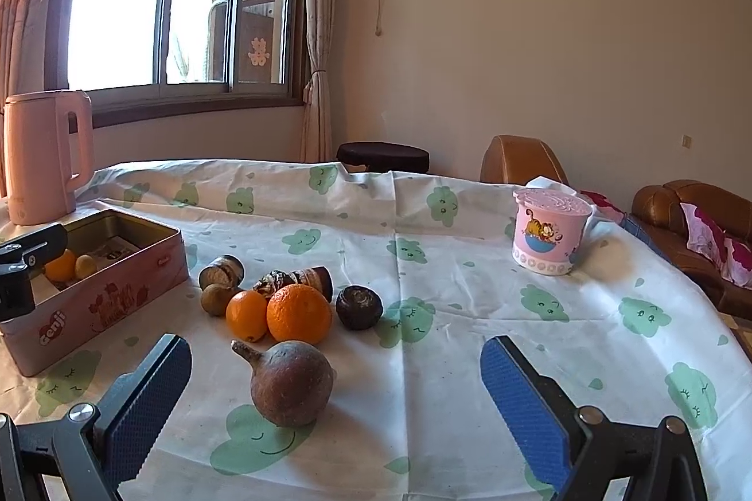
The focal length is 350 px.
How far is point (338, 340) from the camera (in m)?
0.25
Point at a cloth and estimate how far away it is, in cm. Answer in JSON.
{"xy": [411, 473], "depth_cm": 14.8}
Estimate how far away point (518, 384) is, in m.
0.08
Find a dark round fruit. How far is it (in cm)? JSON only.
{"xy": [360, 307], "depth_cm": 26.6}
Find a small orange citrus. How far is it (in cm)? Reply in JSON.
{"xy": [296, 310], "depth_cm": 23.6}
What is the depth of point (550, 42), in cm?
180.8
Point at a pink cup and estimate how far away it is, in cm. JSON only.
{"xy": [552, 219], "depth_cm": 33.8}
